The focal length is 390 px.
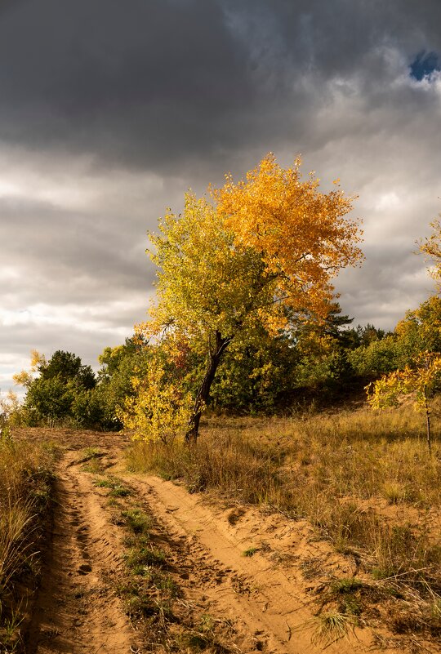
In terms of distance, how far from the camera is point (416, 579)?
15.6 feet

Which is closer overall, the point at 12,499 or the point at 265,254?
the point at 12,499

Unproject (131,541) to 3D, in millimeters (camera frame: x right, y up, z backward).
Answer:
(-1436, -3449, -6305)

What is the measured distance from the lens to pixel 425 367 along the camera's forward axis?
12.9 m

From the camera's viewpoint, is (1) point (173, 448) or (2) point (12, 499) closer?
(2) point (12, 499)

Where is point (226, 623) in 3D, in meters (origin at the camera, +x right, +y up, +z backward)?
(0.07, -3.34, -4.43)

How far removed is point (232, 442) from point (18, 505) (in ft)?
24.1

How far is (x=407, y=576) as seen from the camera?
481 cm

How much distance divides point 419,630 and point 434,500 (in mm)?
4295

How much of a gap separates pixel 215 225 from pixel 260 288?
113 inches

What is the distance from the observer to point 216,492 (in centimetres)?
866

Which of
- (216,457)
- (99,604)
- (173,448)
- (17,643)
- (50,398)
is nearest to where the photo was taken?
(17,643)

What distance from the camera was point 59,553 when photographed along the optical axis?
606 centimetres

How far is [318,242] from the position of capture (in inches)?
517

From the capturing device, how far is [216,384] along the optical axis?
26.7m

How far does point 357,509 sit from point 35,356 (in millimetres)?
69805

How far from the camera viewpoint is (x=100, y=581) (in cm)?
523

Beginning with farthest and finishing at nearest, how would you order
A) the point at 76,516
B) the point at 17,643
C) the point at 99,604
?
the point at 76,516 → the point at 99,604 → the point at 17,643

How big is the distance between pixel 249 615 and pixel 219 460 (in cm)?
541

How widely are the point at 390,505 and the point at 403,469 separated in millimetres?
1800

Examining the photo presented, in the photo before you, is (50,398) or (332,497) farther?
(50,398)

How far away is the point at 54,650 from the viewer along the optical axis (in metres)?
3.90

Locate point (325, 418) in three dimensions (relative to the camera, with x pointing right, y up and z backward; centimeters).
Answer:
(522, -455, -1955)
